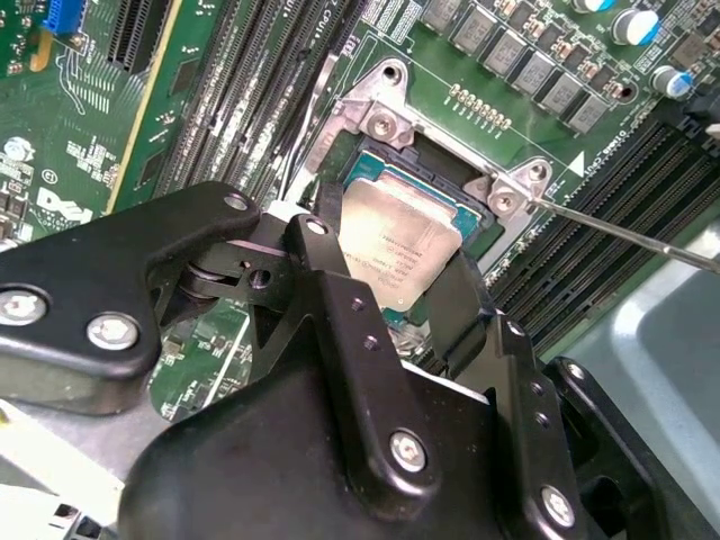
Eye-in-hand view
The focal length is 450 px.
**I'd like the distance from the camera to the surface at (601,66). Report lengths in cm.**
12.5cm.

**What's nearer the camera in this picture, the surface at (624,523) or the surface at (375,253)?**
The surface at (624,523).

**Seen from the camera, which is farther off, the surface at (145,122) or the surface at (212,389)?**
The surface at (212,389).

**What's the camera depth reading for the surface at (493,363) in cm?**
10.6cm.

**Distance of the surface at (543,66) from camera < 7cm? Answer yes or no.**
No.

